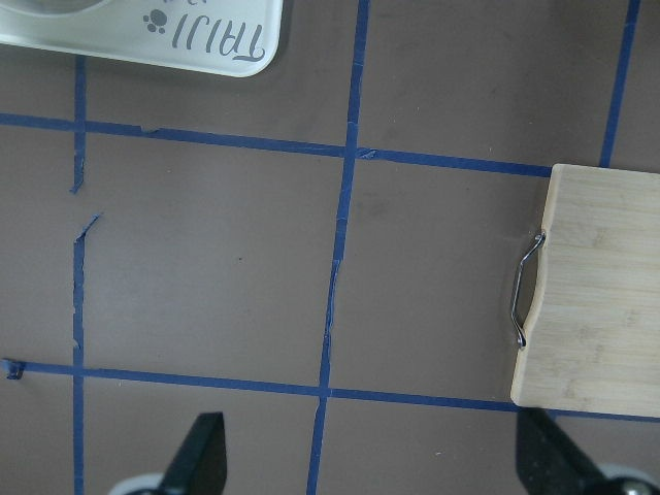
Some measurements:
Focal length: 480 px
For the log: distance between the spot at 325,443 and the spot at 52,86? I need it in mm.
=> The distance is about 429 millimeters.
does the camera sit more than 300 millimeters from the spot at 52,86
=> yes
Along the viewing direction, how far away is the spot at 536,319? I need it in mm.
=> Somewhere near 456 millimeters.
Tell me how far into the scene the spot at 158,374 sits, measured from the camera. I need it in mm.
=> The spot at 158,374 sits about 474 millimeters away.
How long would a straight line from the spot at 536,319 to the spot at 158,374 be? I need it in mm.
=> They're about 374 millimeters apart.
